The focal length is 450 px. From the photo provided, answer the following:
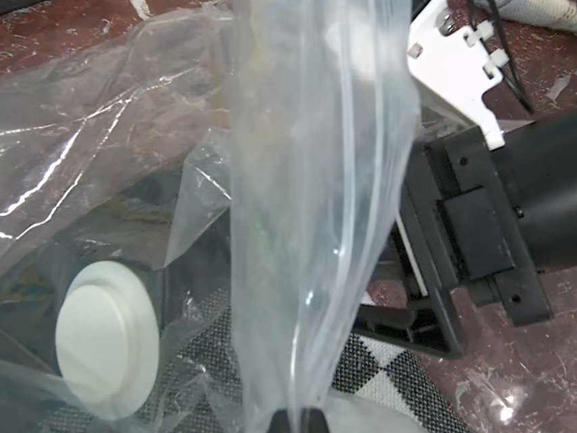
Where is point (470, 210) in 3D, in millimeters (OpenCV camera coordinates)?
(62, -3, 153)

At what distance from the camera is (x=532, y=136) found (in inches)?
6.80

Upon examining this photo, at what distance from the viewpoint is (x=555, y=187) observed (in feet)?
0.53

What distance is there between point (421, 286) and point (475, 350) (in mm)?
132

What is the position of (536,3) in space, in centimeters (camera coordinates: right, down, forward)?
(19.5, -15.7, 33.8)

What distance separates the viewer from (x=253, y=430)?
0.10m

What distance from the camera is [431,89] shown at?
0.17 m

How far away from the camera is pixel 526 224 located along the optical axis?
0.544 ft

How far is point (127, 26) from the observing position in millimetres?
343

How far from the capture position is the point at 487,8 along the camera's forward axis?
1.206 ft

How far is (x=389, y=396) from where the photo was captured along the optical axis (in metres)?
0.25

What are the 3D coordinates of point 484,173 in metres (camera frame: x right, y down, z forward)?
(0.067, -0.014, 0.151)

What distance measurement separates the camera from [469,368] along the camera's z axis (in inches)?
10.14
